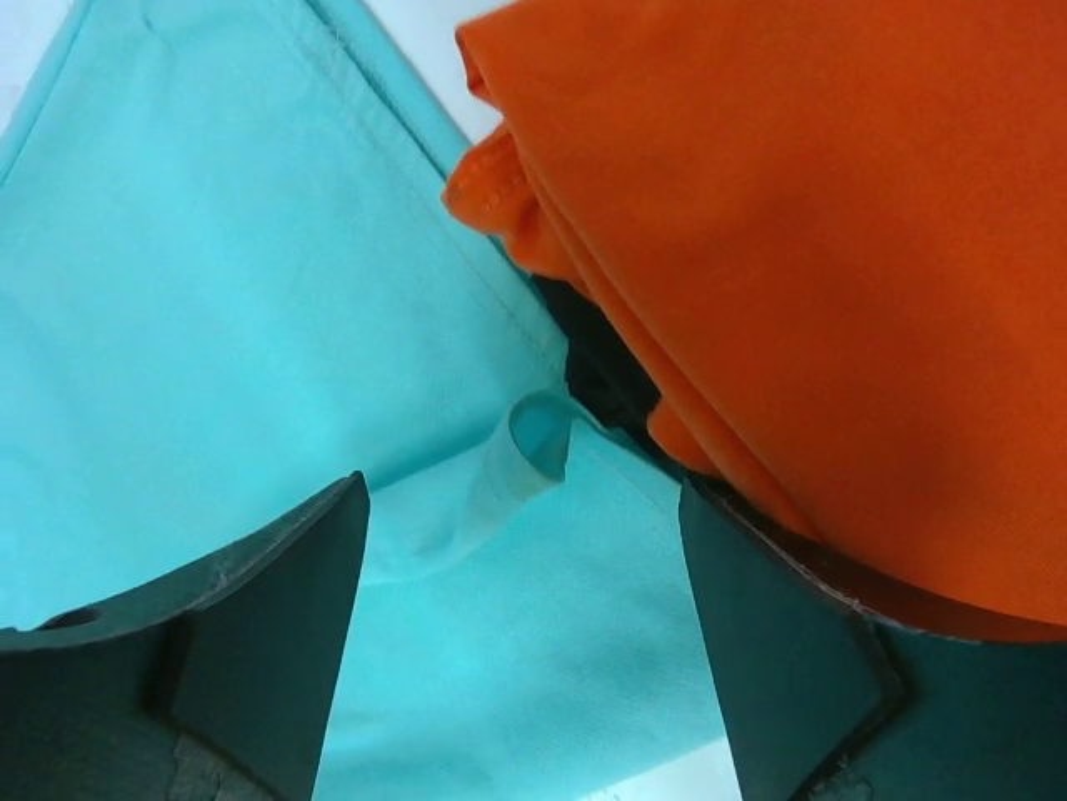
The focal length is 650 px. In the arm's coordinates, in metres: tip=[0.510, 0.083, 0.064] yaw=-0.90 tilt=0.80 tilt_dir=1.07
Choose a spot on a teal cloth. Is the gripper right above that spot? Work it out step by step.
Teal cloth: at (250, 312)
Spot straight below the gripper: (543, 478)
Gap right in the picture ≈ -0.120 m
Gap up in the picture ≈ 0.042 m
Picture right, in the arm's axes = (cos(yaw), sin(yaw)) = (cos(-0.90), sin(-0.90)) = (0.622, -0.783)
Picture up, in the arm's axes = (-sin(yaw), cos(yaw)) = (0.783, 0.622)
Move = gap right × picture right + gap up × picture up = -0.120 × (0.622, -0.783) + 0.042 × (0.783, 0.622) = (-0.042, 0.120) m
New position = tip + move = (0.510, 0.083) + (-0.042, 0.120) = (0.468, 0.203) m
Length of the move = √((-0.042)² + 0.120²) = 0.127 m
Lined up (within 0.02 m)? 0.127 ≥ 0.02, so no
